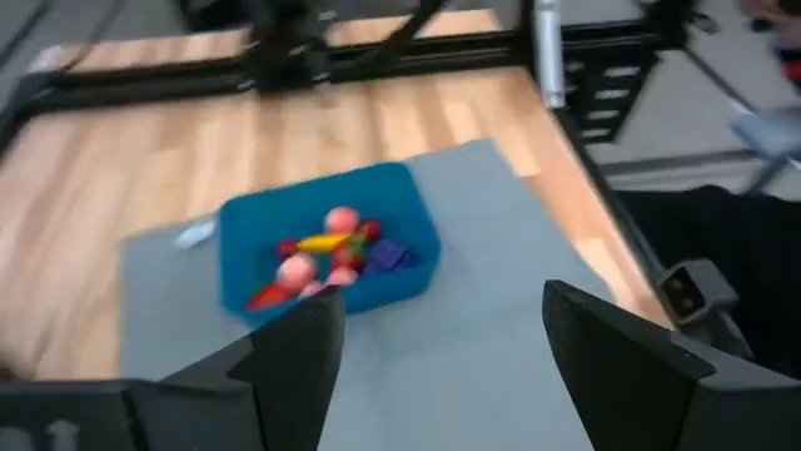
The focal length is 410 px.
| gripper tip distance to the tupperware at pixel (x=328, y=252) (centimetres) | 31.3 |
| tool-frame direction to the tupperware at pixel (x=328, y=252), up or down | down |
